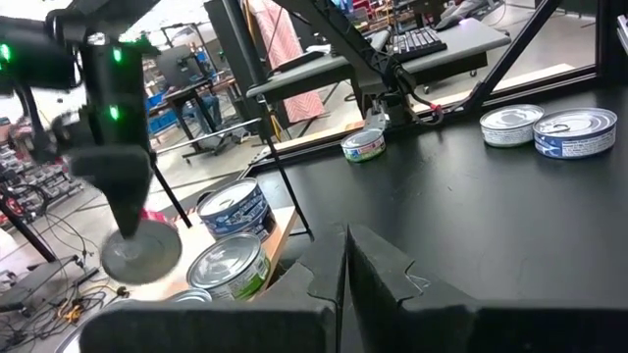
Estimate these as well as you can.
> What's the depth to pixel (554,318)?
1.4 inches
> Tell me the distance from the viewpoint to pixel (400,299).
1. 2.3 inches 2. 1.6 inches
1
> Measure the straight-line distance from pixel (554,318) to pixel (552,241).
1. 13.3 inches 2. 3.8 inches 3. 7.1 inches
1
